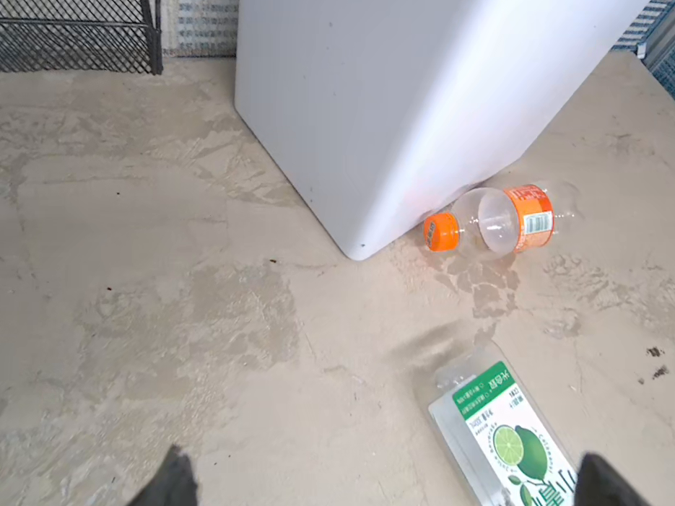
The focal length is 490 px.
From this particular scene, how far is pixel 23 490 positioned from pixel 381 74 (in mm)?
295

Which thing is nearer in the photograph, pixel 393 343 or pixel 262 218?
pixel 393 343

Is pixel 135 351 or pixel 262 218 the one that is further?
pixel 262 218

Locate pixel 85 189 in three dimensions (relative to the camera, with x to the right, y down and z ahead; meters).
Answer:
(-0.192, -0.049, 0.392)

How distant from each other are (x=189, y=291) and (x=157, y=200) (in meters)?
0.081

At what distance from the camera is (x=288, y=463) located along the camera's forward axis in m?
0.334

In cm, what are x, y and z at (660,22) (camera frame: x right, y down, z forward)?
(53.4, -35.7, 71.6)

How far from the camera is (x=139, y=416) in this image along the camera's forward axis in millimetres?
328

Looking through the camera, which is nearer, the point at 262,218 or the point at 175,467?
the point at 175,467

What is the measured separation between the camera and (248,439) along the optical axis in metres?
0.335

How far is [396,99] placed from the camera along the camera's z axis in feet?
0.915

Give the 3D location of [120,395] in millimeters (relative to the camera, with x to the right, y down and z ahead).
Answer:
(-134, 81, 331)

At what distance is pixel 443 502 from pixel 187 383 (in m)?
0.188

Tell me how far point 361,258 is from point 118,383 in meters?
0.191

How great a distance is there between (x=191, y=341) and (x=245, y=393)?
0.168 feet

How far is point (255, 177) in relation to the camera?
0.434 meters

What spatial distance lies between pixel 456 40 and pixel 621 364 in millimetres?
345

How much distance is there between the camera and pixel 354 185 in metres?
0.355

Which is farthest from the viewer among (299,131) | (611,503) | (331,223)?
(331,223)

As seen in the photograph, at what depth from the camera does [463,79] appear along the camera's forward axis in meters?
0.246

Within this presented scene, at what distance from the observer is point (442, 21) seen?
22.7 cm

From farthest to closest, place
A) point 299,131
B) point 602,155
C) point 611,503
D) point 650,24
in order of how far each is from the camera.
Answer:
point 650,24
point 602,155
point 299,131
point 611,503

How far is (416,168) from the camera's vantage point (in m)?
0.312
